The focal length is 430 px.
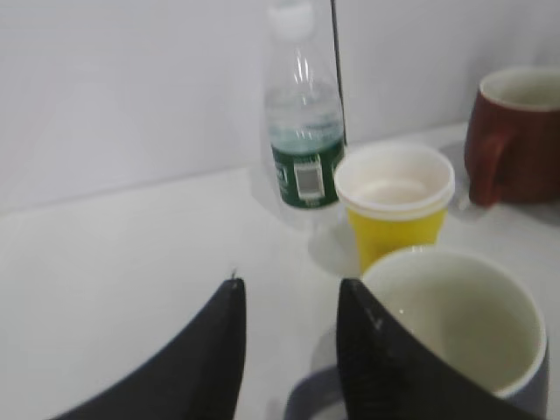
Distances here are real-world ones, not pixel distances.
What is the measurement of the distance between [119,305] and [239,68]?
233 mm

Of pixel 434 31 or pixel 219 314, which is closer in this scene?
pixel 219 314

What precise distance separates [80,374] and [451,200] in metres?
0.307

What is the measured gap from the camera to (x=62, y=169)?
444mm

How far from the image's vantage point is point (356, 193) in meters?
0.287

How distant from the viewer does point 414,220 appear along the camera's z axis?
24.9 cm

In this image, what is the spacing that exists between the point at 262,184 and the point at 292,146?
0.123 meters

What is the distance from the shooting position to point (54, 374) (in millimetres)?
285

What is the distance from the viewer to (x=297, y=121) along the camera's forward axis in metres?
0.317

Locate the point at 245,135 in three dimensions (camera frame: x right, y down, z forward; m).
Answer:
(-0.036, -0.063, 0.449)

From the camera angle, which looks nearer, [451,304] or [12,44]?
[451,304]

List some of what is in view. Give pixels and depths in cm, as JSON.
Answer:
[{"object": "gray cup", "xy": [455, 332], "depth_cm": 22.5}]

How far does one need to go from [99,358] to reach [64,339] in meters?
0.037

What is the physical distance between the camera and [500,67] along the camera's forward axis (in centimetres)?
44.2

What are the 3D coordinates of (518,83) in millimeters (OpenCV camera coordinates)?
(195, -92, 355)

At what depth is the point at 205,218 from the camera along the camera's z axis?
408 millimetres

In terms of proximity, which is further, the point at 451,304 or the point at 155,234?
the point at 155,234

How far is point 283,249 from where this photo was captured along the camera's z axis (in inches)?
13.95
